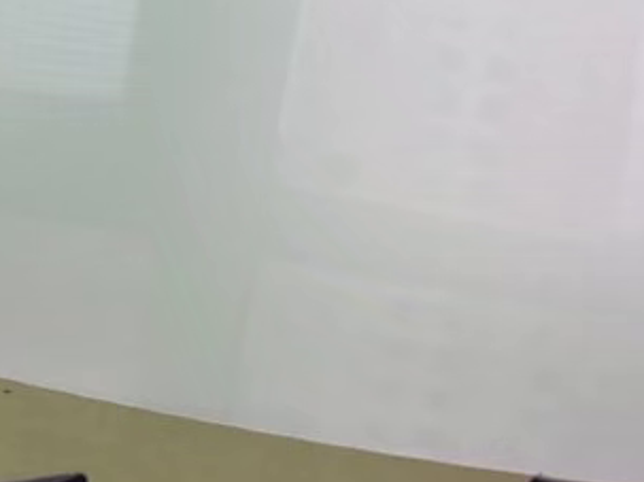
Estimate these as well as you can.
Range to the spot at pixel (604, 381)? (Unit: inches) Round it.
Around 23 in

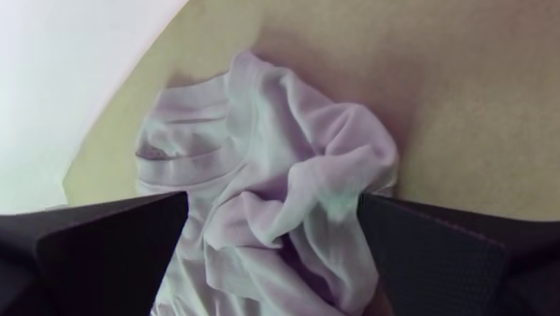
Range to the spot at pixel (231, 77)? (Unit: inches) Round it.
Around 7 in

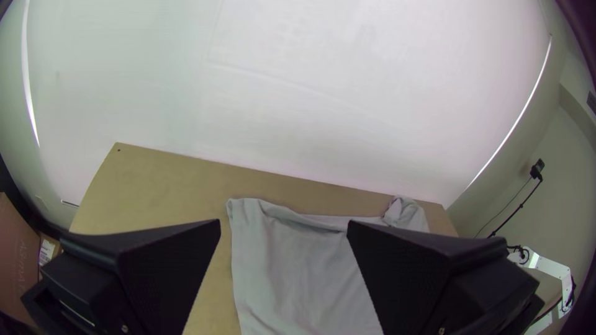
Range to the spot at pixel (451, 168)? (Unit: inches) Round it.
Around 27 in

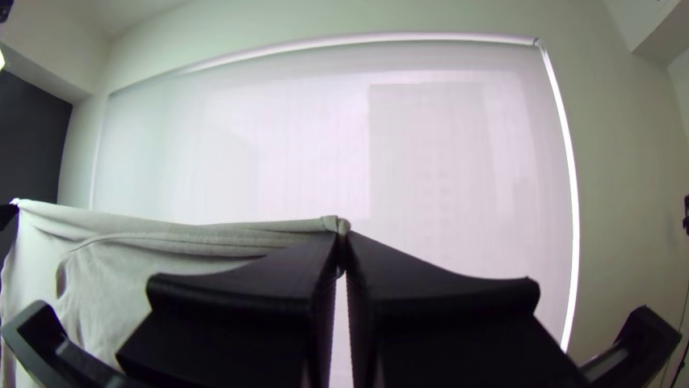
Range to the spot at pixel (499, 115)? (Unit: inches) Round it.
Around 22 in

